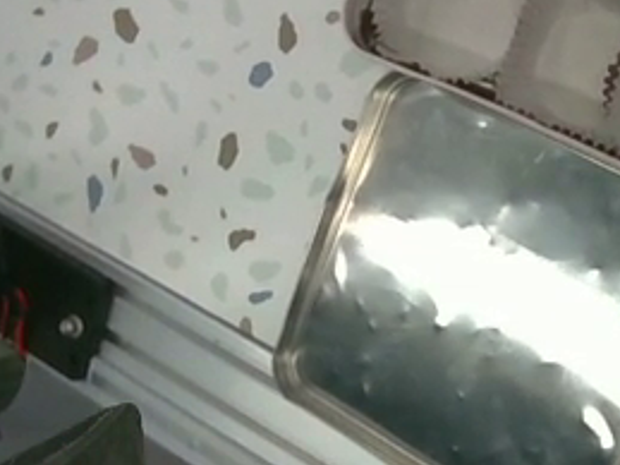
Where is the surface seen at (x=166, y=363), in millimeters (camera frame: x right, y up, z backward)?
(-82, -77, -557)

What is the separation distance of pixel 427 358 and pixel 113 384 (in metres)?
0.21

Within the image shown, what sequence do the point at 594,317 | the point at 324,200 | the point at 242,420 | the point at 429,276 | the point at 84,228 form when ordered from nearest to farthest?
the point at 594,317 < the point at 429,276 < the point at 324,200 < the point at 242,420 < the point at 84,228

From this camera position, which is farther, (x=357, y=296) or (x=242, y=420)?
(x=242, y=420)

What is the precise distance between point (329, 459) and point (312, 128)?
0.573 feet

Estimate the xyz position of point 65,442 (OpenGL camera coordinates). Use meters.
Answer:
(-0.032, -0.028, -0.127)

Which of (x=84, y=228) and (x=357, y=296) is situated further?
(x=84, y=228)

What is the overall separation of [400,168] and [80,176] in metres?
0.22

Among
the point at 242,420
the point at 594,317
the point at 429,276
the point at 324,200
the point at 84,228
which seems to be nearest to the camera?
the point at 594,317

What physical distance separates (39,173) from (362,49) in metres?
0.27

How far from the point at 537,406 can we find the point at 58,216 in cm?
32.1

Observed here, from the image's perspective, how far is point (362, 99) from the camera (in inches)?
18.76

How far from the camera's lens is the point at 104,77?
0.57 m

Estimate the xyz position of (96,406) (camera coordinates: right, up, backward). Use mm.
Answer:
(-130, -108, -592)

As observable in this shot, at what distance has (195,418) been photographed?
549mm

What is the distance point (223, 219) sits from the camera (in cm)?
53.0

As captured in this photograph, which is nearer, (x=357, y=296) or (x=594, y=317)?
(x=594, y=317)

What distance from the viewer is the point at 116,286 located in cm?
57.5

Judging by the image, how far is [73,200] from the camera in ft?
1.94

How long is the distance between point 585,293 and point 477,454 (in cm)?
9.8

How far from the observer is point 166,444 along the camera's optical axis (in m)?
0.56

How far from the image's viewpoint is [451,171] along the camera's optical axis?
1.481 ft

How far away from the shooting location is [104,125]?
57.2 cm
